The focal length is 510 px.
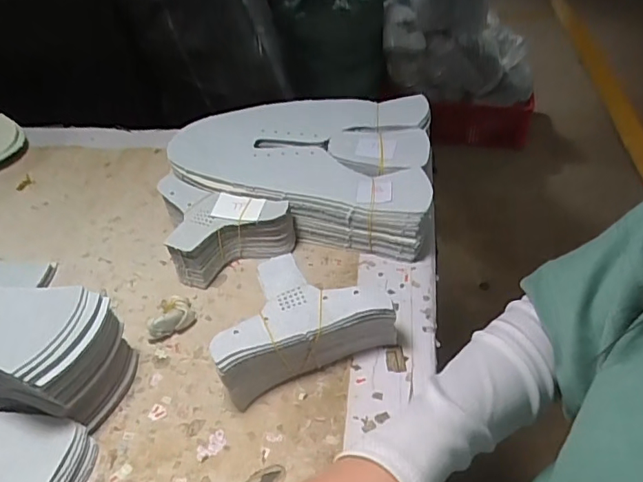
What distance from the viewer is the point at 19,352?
1.039 ft

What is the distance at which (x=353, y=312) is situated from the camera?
36.2 cm

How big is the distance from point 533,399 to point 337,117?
34.5cm

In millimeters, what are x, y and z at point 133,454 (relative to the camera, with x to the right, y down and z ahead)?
(-130, 147, 352)

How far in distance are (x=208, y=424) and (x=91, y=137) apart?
17.93 inches

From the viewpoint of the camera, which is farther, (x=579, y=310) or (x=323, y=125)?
(x=323, y=125)

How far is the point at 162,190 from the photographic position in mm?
482

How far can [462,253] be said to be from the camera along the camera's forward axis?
1519 millimetres

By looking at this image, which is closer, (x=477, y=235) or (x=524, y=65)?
(x=477, y=235)

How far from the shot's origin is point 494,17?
6.068 ft

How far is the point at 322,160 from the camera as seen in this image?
0.507 meters

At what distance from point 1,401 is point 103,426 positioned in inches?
2.89

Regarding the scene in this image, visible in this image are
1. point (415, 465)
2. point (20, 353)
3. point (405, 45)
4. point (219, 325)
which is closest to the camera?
point (415, 465)

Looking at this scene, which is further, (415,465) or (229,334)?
(229,334)

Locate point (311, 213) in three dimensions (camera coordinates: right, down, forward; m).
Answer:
(-0.009, -0.026, 0.467)

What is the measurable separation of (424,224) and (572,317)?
0.143m

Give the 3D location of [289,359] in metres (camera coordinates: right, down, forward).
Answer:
(-0.023, 0.086, 0.368)

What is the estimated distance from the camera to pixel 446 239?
1476 millimetres

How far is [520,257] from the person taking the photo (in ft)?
5.521

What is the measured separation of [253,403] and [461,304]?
118.0cm

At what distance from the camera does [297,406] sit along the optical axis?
1.210 feet

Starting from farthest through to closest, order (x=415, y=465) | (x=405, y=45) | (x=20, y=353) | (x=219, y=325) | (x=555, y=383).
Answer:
(x=405, y=45)
(x=219, y=325)
(x=555, y=383)
(x=20, y=353)
(x=415, y=465)

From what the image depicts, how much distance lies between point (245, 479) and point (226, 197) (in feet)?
0.792
